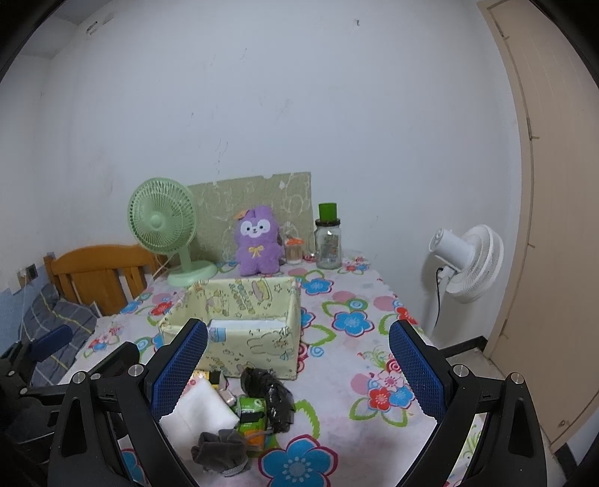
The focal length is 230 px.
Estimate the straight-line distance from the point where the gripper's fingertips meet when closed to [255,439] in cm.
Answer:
17.8

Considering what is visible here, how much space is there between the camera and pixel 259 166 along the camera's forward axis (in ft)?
2.28

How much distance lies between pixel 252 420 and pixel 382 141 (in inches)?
32.04

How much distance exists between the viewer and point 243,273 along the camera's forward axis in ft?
2.18

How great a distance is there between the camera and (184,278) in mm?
634

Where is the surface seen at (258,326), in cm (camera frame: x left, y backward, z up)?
(7.2, -40.4, -12.8)

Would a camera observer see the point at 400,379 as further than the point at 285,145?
No

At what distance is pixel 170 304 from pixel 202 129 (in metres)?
0.56

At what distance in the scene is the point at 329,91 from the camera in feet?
2.01

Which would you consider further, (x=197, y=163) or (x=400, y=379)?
(x=197, y=163)

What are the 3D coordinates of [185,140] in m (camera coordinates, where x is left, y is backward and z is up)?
(0.382, -0.646, 0.394)

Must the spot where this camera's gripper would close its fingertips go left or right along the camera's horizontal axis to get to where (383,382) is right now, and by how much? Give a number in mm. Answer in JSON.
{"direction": "right", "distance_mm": 120}

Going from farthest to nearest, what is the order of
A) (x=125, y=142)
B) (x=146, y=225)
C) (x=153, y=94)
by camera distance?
1. (x=125, y=142)
2. (x=153, y=94)
3. (x=146, y=225)

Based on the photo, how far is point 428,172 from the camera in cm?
70.9

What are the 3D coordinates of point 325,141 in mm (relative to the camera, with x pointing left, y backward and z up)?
(-91, -674, 371)

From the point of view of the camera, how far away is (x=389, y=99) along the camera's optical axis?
61.8 cm

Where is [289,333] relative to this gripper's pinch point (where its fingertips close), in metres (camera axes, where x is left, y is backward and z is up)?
(0.011, -0.139, -0.056)

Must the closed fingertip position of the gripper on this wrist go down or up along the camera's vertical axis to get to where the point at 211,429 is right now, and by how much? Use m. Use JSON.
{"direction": "down", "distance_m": 0.145}

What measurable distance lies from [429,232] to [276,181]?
60.1 centimetres

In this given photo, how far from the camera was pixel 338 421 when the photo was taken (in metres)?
0.23

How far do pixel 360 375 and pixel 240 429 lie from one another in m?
0.18

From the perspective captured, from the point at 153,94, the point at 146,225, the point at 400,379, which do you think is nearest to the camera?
the point at 400,379

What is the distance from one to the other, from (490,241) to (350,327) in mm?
555

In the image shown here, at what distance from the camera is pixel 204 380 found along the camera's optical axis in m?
0.23

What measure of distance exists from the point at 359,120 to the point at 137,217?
74.0 centimetres

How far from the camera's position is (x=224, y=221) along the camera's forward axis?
2.465 ft
